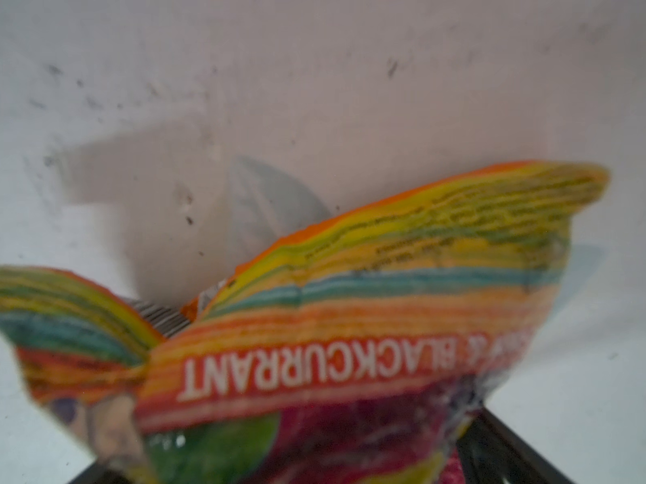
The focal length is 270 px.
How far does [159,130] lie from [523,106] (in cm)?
8.2

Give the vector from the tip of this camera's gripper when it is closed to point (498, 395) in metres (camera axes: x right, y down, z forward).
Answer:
(0.068, -0.001, 0.009)

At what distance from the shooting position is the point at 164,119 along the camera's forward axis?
61 millimetres

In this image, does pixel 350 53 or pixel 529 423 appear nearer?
pixel 350 53

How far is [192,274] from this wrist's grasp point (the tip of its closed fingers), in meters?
0.060

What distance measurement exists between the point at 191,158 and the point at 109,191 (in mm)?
23

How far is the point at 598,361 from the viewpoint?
9.5 centimetres

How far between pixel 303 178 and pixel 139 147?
3.8 cm

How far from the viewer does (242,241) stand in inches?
2.87

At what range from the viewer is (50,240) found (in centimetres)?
7.1

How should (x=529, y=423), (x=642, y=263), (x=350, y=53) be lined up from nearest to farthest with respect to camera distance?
(x=350, y=53), (x=642, y=263), (x=529, y=423)

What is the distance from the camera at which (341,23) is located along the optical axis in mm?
56

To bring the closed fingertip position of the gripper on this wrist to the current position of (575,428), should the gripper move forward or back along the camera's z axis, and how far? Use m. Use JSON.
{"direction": "forward", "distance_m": 0.018}

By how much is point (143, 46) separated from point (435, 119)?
0.063 metres

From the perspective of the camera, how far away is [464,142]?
0.214ft

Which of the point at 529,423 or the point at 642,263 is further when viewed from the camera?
the point at 529,423

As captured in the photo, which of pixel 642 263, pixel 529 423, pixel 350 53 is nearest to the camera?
pixel 350 53

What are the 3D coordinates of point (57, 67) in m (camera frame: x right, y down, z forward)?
(-0.055, -0.034, 0.057)

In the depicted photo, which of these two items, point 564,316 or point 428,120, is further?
point 564,316

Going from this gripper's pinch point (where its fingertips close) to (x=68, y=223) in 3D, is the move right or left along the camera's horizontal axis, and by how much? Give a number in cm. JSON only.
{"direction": "left", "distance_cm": 6.3}

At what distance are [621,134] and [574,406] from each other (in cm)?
9.6

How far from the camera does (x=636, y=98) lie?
6.3cm

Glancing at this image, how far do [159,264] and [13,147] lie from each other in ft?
0.126

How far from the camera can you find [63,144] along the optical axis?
62 millimetres

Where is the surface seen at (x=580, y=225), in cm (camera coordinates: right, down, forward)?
(6.9, -0.4, 7.4)

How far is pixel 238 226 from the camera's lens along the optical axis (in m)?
0.071

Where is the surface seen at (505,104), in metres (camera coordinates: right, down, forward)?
(0.040, -0.028, 0.062)
